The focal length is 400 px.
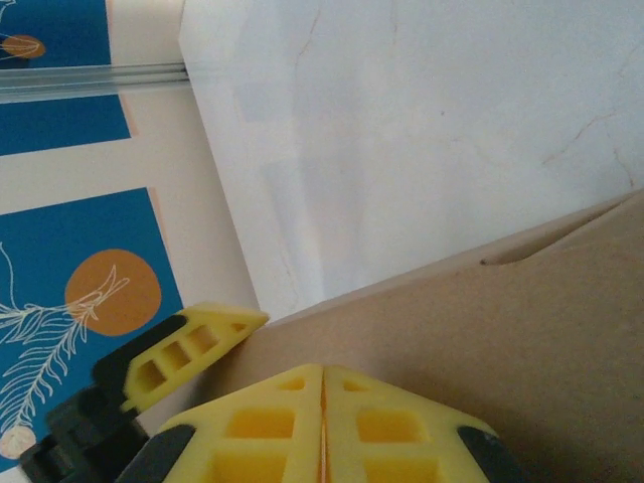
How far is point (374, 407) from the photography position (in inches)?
2.80

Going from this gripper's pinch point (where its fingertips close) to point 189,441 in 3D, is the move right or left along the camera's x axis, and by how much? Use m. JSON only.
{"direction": "left", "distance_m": 0.021}

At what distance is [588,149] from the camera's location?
0.199 m

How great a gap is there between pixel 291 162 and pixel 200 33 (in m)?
0.347

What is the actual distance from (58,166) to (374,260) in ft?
2.201

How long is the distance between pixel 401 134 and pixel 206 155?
64.9cm

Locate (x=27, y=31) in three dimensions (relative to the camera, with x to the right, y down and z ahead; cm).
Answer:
(-48.0, -34.5, 64.4)

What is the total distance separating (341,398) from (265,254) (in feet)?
1.972

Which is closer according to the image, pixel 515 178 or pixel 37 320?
pixel 515 178

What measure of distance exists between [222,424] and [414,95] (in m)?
0.279

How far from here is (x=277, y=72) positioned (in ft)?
1.523

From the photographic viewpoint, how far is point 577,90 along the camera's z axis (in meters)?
0.197

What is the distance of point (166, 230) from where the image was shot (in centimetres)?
80.3

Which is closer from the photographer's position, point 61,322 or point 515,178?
point 515,178

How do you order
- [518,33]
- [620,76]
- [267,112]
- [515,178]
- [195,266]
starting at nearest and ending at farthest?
[620,76], [518,33], [515,178], [267,112], [195,266]

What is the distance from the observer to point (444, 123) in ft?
0.899

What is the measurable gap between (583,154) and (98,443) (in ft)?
0.835

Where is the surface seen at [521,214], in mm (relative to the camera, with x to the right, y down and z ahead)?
(123, -16, 241)

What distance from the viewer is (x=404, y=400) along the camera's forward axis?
72 mm

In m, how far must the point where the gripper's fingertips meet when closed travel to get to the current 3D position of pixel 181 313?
0.097

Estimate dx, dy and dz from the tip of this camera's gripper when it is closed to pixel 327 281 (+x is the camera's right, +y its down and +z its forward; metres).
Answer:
(0.008, 0.016, 0.397)

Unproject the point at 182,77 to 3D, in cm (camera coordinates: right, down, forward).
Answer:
(-30.2, -35.9, 86.3)

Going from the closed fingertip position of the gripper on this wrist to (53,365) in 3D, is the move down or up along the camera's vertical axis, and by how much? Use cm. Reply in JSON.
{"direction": "down", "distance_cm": 18.1}

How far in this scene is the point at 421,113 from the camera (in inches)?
11.41

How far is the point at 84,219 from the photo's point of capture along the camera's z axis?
2.436 ft

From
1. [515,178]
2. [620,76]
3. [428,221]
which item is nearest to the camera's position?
[620,76]

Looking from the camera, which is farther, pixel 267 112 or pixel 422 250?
pixel 267 112
